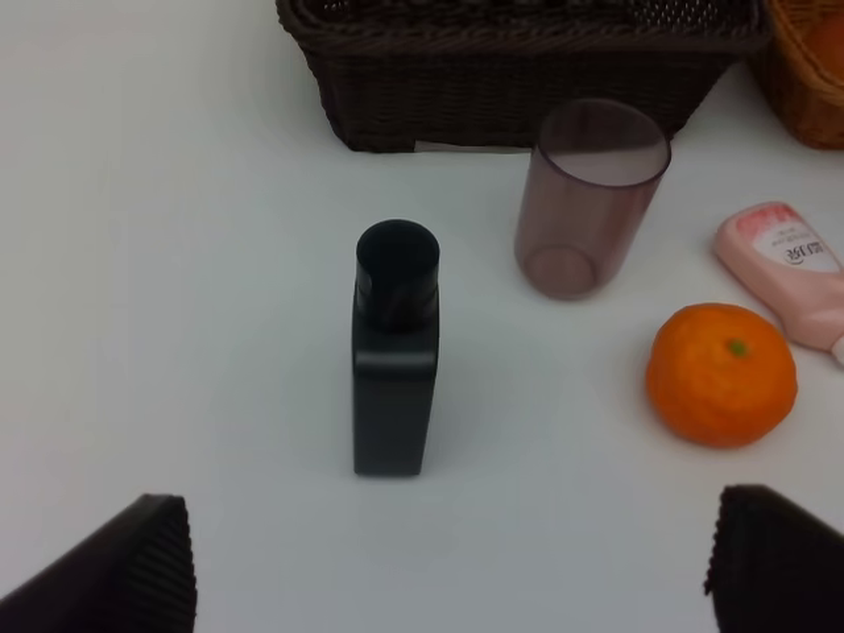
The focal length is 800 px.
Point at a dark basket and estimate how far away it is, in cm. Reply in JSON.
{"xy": [514, 78], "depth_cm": 47.6}
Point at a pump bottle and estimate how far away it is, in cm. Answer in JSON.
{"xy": [394, 347], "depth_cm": 29.7}
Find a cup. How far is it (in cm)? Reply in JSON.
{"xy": [592, 198], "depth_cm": 38.7}
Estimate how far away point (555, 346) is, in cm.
45.3
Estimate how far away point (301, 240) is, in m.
0.484
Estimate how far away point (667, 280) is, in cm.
48.8
